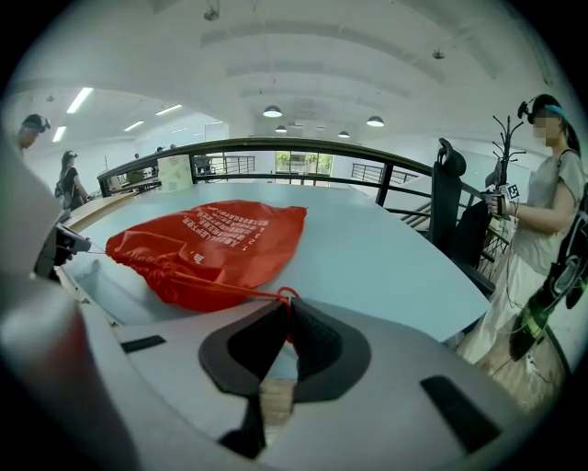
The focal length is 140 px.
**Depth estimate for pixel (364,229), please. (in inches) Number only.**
12.3

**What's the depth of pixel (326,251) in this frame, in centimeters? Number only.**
22.9

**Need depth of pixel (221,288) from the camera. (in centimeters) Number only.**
13.4

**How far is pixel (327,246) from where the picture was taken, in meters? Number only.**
0.241

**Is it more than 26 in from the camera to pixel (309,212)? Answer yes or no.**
No.

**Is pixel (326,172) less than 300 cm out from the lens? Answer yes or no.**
No.

